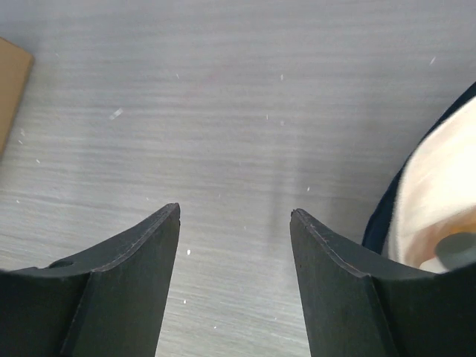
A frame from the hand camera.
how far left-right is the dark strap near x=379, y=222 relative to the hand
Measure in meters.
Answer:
0.109 meters right
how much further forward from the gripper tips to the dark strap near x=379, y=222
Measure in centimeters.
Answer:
3.3 centimeters
